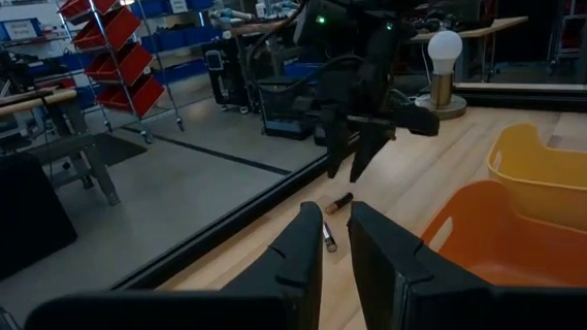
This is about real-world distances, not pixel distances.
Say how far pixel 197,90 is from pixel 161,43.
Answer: roughly 2.6 ft
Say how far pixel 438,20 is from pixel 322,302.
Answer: roughly 8.9 ft
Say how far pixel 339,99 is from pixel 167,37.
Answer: roughly 14.4 ft
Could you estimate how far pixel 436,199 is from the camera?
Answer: roughly 1.3 ft
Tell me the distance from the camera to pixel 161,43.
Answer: roughly 13.6 ft
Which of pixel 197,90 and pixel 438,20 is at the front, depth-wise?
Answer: pixel 438,20
